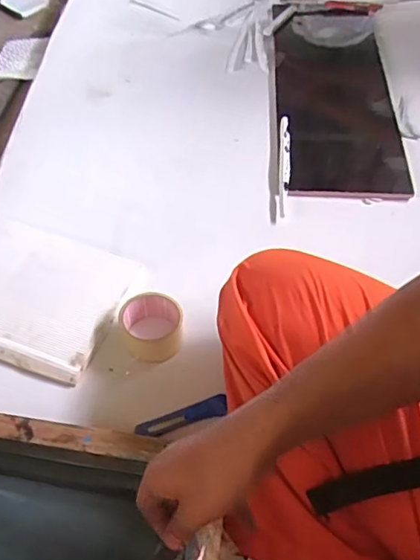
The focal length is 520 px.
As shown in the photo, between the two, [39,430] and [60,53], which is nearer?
[39,430]

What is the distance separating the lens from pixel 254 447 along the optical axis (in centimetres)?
36.8

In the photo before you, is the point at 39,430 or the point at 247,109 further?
the point at 247,109

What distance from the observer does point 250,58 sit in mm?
1151

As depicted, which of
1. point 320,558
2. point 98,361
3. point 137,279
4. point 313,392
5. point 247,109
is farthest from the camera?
point 247,109

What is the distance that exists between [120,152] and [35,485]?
2.047ft

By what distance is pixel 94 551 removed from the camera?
1.771ft

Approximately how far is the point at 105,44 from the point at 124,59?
0.06 m

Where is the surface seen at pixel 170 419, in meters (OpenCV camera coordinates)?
(-0.050, 0.178, 0.648)

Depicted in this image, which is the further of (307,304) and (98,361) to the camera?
(98,361)

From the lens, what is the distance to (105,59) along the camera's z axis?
1.13 metres

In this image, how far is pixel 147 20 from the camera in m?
1.26

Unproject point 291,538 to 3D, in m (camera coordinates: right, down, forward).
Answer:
(0.083, 0.263, 0.512)

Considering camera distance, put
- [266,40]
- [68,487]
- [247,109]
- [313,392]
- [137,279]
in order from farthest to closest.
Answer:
[266,40], [247,109], [137,279], [68,487], [313,392]

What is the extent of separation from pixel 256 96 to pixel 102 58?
33.1 centimetres

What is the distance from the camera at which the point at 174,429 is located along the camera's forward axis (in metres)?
0.63

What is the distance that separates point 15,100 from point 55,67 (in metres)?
0.17

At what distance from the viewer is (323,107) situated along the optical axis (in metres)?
1.36

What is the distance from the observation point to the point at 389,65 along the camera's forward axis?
109.2cm

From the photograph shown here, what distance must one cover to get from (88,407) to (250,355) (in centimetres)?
25.7

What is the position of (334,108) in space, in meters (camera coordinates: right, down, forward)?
(0.300, -0.410, 1.356)

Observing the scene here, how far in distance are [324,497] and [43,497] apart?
0.32m

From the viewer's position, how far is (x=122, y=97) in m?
1.08
